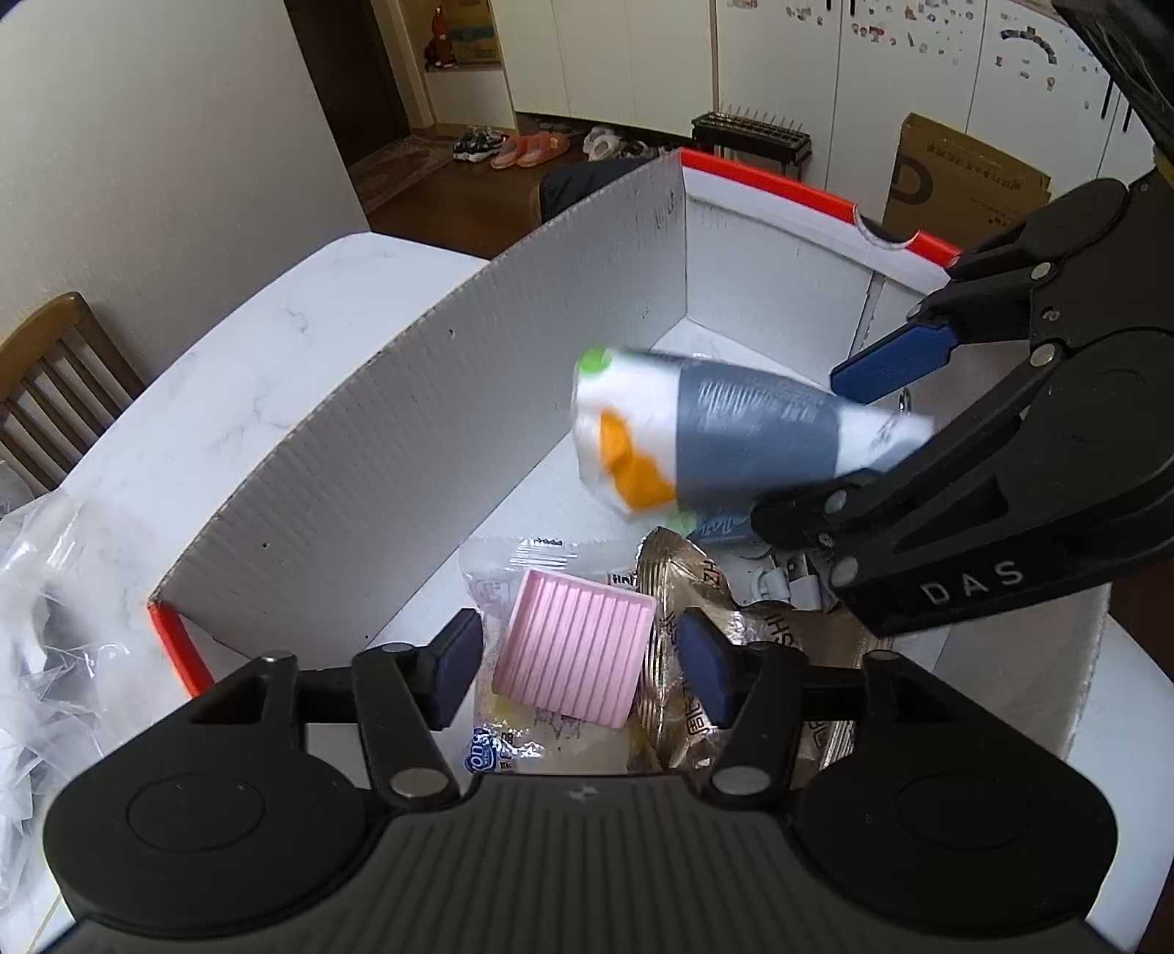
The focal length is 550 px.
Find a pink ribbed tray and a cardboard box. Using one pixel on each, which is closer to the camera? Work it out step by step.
Pink ribbed tray: pixel (577, 641), depth ≈ 16.5 cm
Cardboard box: pixel (470, 34), depth ≈ 177.1 cm
Depths: 16.5 < 177.1
Closer to the camera: pink ribbed tray
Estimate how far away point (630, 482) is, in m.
0.157
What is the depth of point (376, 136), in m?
2.318
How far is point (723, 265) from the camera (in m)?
0.254
